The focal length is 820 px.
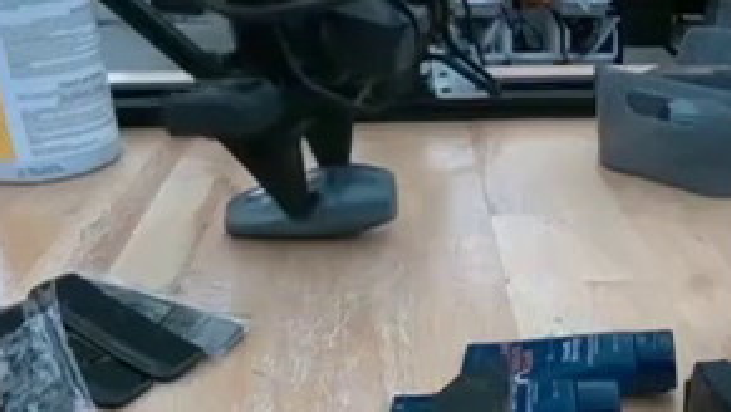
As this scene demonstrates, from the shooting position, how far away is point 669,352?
0.345m

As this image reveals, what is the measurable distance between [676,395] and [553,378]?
0.066 m

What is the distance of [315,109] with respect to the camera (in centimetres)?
49.0

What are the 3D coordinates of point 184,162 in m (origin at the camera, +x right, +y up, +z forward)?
(-0.138, 0.033, 0.679)

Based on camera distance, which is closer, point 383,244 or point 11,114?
point 383,244

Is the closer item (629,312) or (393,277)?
(629,312)

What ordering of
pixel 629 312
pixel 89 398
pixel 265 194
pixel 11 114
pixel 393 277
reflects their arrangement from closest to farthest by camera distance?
pixel 89 398
pixel 629 312
pixel 393 277
pixel 265 194
pixel 11 114

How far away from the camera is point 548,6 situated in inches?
91.66

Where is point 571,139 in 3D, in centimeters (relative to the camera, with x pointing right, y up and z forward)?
(17.9, 5.8, 68.8)

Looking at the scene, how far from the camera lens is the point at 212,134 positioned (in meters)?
0.450

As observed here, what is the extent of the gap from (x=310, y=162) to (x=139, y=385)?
23.7cm

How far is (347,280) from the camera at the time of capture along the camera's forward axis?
484mm

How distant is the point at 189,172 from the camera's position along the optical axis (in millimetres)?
661

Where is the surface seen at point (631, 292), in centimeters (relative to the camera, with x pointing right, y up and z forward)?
(15.3, -5.0, 44.7)

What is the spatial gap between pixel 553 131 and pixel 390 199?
0.796ft

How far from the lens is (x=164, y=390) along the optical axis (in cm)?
39.8

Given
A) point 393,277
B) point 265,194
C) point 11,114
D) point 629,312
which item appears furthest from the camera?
point 11,114

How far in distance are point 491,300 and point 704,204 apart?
0.677 feet

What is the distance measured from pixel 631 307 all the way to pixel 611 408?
0.128m

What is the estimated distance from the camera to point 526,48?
2.402 m

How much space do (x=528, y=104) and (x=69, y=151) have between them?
0.382 metres

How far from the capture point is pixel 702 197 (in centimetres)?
56.3
